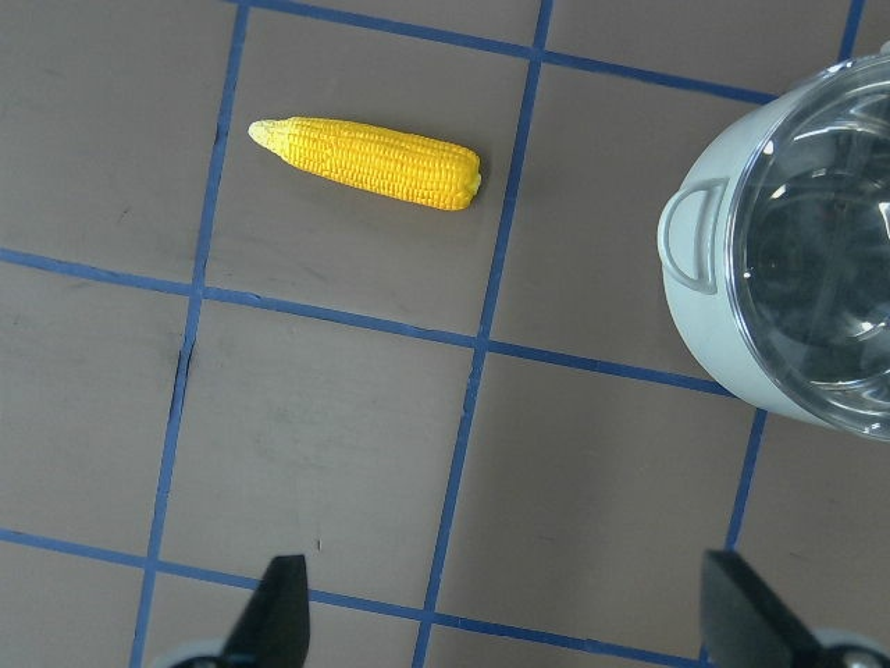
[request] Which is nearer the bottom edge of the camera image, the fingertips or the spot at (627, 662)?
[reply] the spot at (627, 662)
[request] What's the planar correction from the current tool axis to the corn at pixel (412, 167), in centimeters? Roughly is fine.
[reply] left by 4 cm; up by 15 cm
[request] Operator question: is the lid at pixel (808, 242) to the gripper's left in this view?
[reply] nope
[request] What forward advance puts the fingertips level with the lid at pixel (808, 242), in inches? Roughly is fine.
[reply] approximately 13 in
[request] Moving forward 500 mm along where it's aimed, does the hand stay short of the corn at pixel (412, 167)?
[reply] nope
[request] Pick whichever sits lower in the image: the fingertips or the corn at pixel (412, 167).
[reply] the fingertips
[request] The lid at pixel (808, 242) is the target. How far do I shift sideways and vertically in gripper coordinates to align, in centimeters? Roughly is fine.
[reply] right by 26 cm; up by 9 cm
